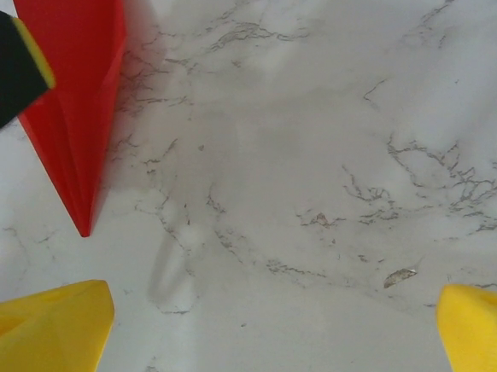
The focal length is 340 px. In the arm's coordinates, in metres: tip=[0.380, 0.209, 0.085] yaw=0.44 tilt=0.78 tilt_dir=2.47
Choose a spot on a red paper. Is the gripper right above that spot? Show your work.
Red paper: at (69, 5)
Where the gripper would land: (337, 283)
Error right in the image ~ -0.167 m
Error up in the image ~ 0.177 m
Image right, in the arm's axes = (cos(yaw), sin(yaw)) = (cos(0.44), sin(0.44)) = (0.905, 0.426)
Image up, in the arm's axes = (-sin(yaw), cos(yaw)) = (-0.426, 0.905)
Move = error right * image right + error up * image up = -0.167 * (0.905, 0.426) + 0.177 * (-0.426, 0.905) = (-0.227, 0.089) m
New position = tip + move = (0.380, 0.209) + (-0.227, 0.089) = (0.153, 0.298) m
Distance to move = sqrt((-0.227)**2 + 0.089**2) = 0.244 m
Lined up (within 0.02 m)? 0.244 >= 0.02, so no
